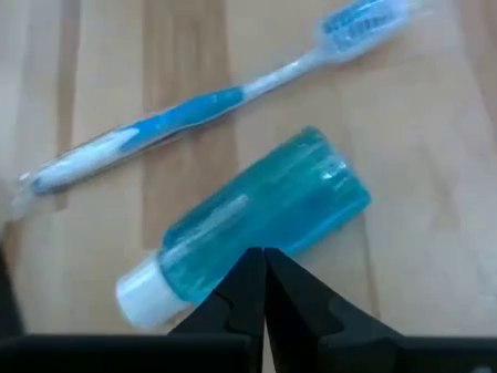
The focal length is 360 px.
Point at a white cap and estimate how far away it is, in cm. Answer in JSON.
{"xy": [148, 300], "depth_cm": 12.4}
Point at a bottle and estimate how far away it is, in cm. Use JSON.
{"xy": [299, 193], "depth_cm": 11.5}
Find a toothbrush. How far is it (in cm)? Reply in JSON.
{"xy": [358, 27], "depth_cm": 12.6}
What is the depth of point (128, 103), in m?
0.179
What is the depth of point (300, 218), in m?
0.115
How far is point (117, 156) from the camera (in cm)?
16.4
